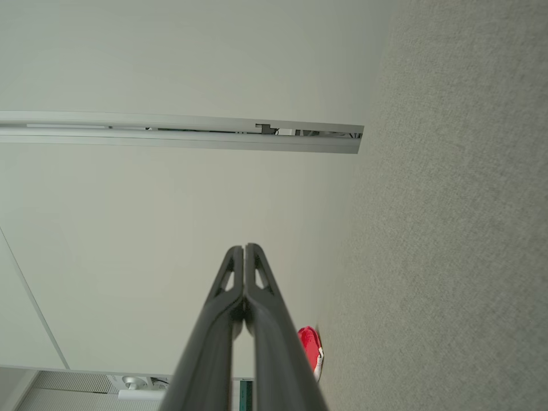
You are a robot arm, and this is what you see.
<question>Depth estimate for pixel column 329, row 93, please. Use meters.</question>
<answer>Approximately 0.622 m.</answer>
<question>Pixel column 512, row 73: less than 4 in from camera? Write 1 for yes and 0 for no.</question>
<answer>0</answer>
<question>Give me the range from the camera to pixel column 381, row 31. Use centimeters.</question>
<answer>57.4 cm or so.</answer>
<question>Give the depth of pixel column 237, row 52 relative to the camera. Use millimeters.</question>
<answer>Approximately 562 mm.</answer>
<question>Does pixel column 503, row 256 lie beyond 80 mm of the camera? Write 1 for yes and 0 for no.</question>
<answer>1</answer>
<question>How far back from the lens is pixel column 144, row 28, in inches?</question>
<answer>Depth: 20.5 in.</answer>
